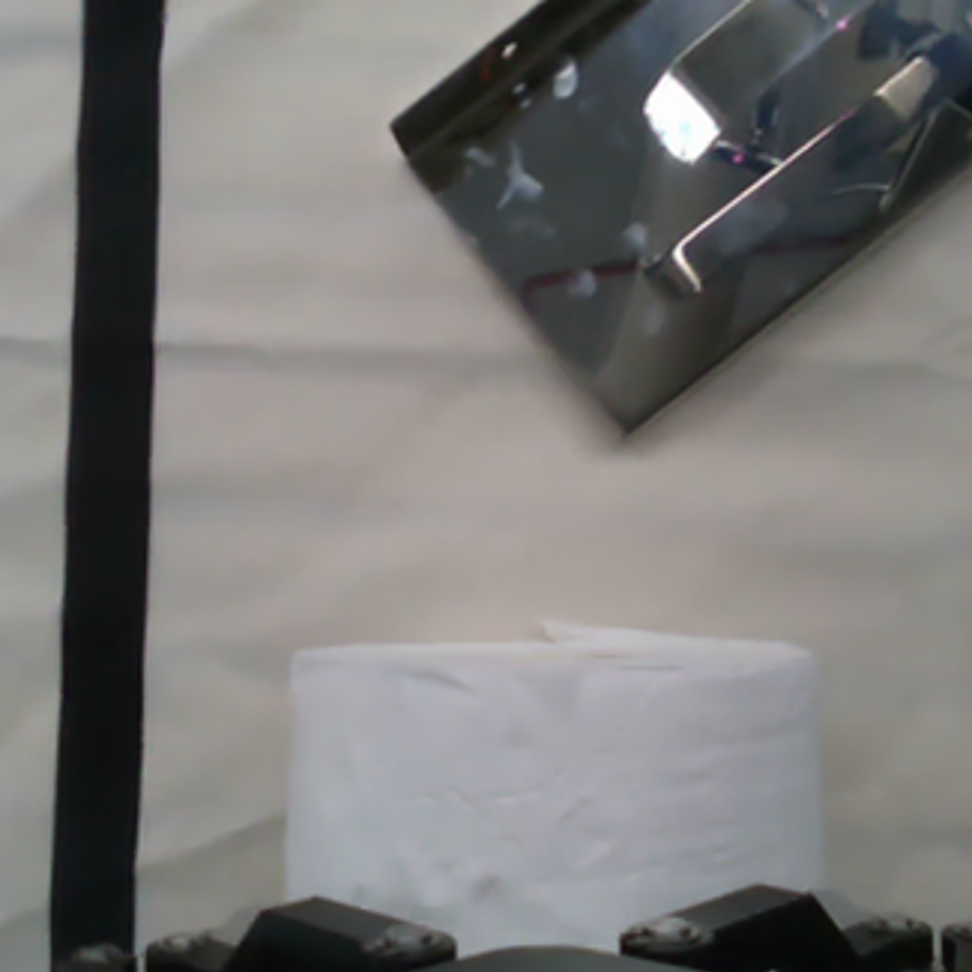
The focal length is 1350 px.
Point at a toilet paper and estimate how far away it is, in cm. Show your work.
Location: (548, 788)
Edges: (290, 798), (816, 776)
Apparent size = √((816 - 290)² + (798 - 776)²) = 526 px
Physical size ≈ 10.6 cm
Depth = focal length · physical size / apparent size = 1350 · 10.6 / 526 = 27.2 cm
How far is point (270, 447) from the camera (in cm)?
35.6
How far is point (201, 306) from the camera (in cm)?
35.7
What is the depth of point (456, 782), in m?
0.250
